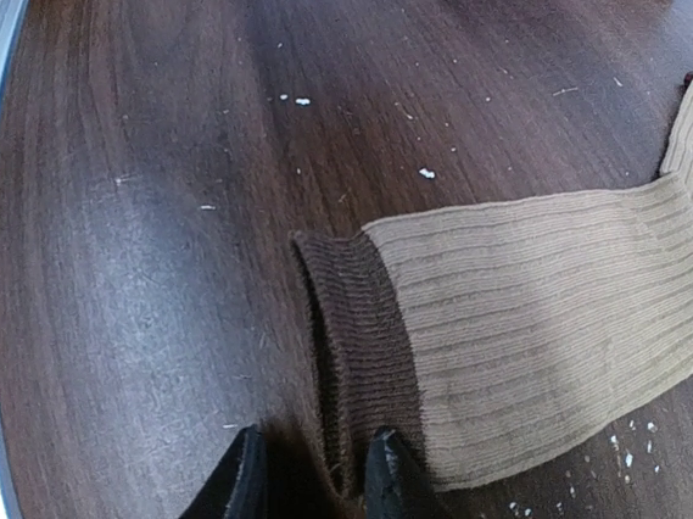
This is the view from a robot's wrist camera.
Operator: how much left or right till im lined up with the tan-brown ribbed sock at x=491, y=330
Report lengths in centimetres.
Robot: Around 5.0 cm to the right.
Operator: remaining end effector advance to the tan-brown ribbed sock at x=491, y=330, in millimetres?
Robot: 24 mm from the fingertips.
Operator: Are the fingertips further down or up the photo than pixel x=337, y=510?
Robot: The fingertips are further up in the photo.
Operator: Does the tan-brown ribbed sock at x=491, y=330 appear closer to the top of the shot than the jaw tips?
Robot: Yes.
